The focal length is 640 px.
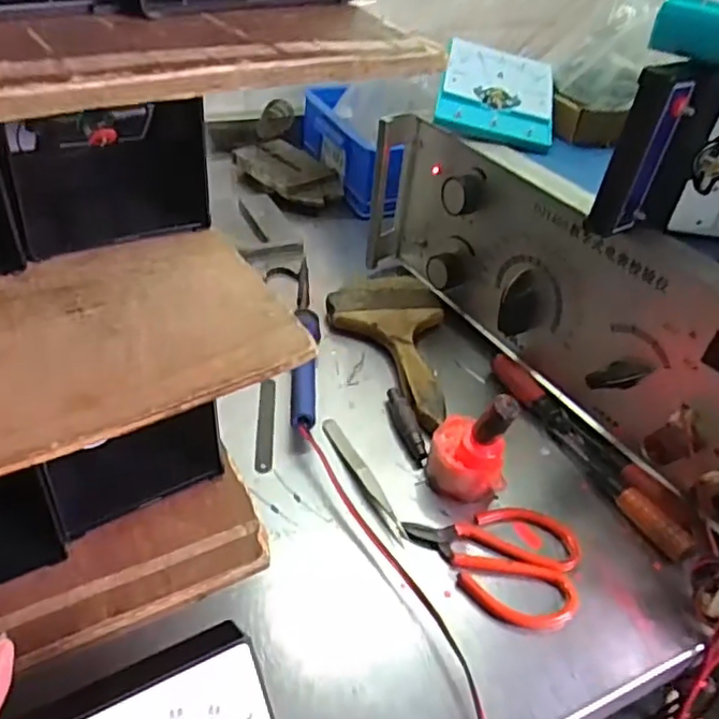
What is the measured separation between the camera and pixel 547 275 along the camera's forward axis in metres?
0.474

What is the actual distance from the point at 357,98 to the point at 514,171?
0.314 meters

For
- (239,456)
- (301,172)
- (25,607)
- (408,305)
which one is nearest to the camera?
(25,607)

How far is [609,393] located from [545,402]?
0.165 ft

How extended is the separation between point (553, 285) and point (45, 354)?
34.5cm

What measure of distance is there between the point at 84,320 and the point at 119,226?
140 millimetres

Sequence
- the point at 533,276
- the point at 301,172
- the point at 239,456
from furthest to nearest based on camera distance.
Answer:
the point at 301,172 > the point at 533,276 > the point at 239,456

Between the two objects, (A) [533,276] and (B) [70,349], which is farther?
(A) [533,276]

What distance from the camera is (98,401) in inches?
10.28

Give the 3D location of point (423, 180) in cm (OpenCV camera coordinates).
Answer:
(5.9, -16.4, 58.3)

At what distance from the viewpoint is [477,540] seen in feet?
1.294

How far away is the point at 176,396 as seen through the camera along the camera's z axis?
268mm

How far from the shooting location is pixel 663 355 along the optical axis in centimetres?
41.2

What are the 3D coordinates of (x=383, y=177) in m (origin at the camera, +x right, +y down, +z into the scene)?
(0.022, -0.162, 0.567)

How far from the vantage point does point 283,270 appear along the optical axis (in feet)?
2.026

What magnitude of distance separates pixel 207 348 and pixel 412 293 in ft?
1.056

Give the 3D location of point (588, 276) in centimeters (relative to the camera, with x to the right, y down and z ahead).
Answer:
(16.1, -5.9, 44.8)

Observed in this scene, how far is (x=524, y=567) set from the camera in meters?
0.381

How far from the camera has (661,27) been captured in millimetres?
347

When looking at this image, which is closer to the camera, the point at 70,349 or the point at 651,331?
the point at 70,349

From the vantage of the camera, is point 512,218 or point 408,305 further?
point 408,305

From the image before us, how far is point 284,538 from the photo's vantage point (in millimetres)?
389

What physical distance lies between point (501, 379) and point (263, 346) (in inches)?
10.80
